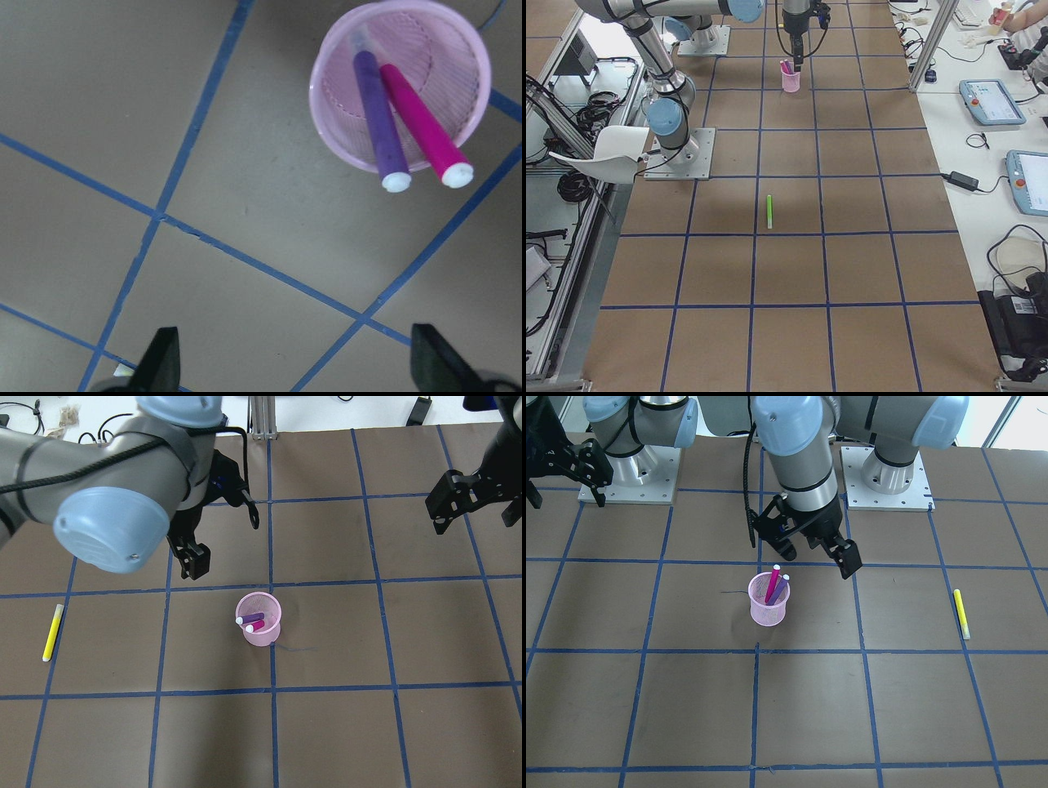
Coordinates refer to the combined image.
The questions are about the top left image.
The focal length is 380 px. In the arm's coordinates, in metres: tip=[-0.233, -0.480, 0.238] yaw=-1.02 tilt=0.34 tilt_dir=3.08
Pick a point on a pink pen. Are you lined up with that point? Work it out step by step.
Pink pen: pixel (420, 121)
Going straight down, the gripper lands at: (322, 165)
Offset right in the image ≈ 0.066 m
Offset up in the image ≈ 0.067 m
Image right, in the arm's axes = (cos(yaw), sin(yaw)) = (cos(-1.02), sin(-1.02)) = (0.523, -0.852)
Image up, in the arm's axes = (-sin(yaw), cos(yaw)) = (0.852, 0.523)
Move = offset right · image right + offset up · image up = 0.066 · (0.523, -0.852) + 0.067 · (0.852, 0.523) = (0.092, -0.021) m
Goal = tip + move = (-0.233, -0.480) + (0.092, -0.021) = (-0.141, -0.501) m
Length of the move = √(0.092² + (-0.021)²) = 0.094 m
Lined up (within 0.02 m)? 0.094 ≥ 0.02, so no
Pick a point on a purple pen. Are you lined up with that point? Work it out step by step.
Purple pen: pixel (377, 115)
Going straight down, the gripper lands at: (322, 165)
Offset right in the image ≈ 0.039 m
Offset up in the image ≈ 0.069 m
Image right, in the arm's axes = (cos(yaw), sin(yaw)) = (cos(-1.02), sin(-1.02)) = (0.523, -0.852)
Image up, in the arm's axes = (-sin(yaw), cos(yaw)) = (0.852, 0.523)
Move = offset right · image right + offset up · image up = 0.039 · (0.523, -0.852) + 0.069 · (0.852, 0.523) = (0.079, 0.003) m
Goal = tip + move = (-0.233, -0.480) + (0.079, 0.003) = (-0.154, -0.477) m
Length of the move = √(0.079² + 0.003²) = 0.079 m
Lined up (within 0.02 m)? 0.079 ≥ 0.02, so no
